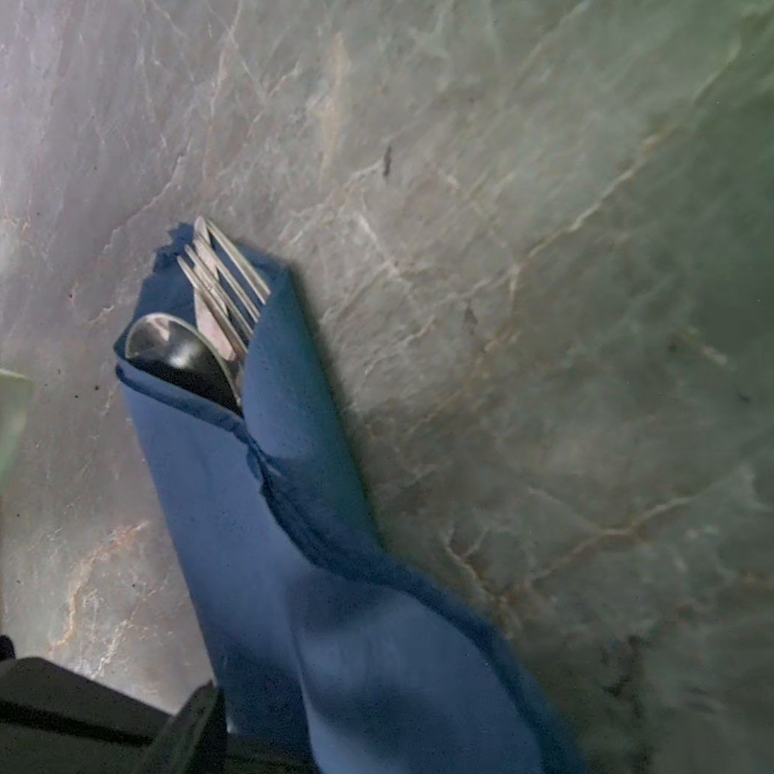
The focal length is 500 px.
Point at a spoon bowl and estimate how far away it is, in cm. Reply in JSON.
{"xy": [176, 354], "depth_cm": 13.9}
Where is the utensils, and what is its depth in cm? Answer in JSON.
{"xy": [222, 305], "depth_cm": 13.7}
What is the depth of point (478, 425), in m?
0.093
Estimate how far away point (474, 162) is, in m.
0.090
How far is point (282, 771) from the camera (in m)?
0.106
